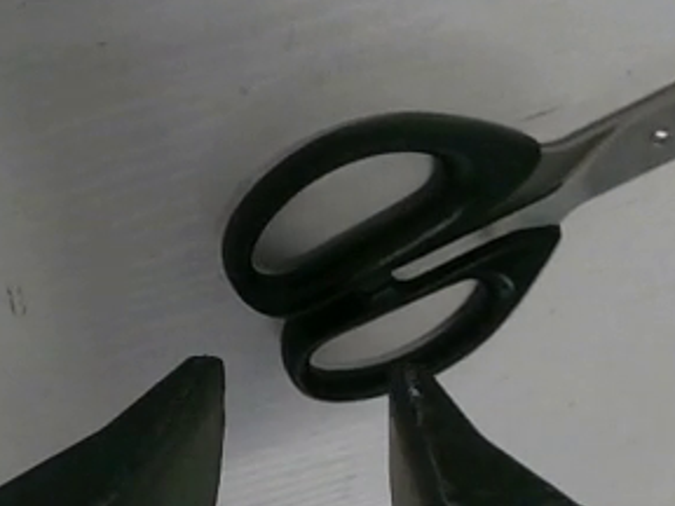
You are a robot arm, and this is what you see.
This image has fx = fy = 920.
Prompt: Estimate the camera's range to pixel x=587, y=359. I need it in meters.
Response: around 0.224 meters

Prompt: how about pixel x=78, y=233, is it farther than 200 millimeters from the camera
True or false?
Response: false

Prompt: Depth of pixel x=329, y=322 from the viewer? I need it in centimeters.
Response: around 18.2 centimeters

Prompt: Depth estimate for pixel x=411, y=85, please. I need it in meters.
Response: around 0.163 meters

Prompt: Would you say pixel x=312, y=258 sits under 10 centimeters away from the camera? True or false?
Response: false

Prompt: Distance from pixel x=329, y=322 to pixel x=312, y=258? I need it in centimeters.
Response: around 1.4 centimeters

